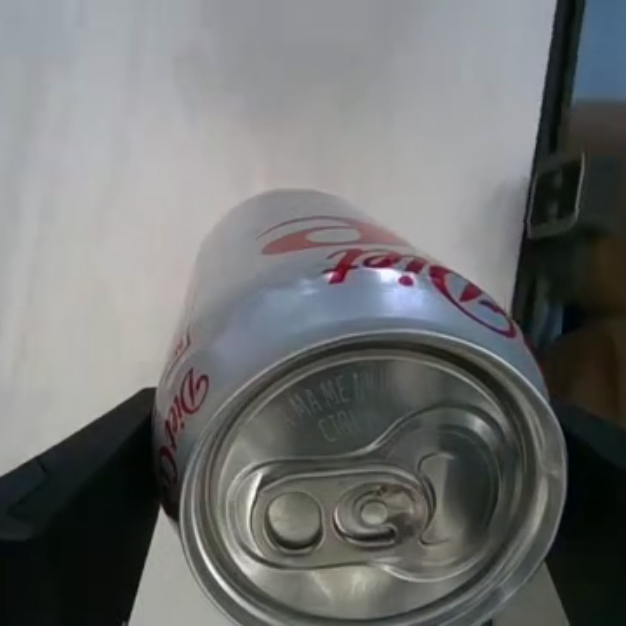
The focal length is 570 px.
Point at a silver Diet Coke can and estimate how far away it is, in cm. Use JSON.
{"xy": [369, 433], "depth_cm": 8.5}
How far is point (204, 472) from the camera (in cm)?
8.3
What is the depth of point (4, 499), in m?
0.07
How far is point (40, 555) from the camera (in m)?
0.06
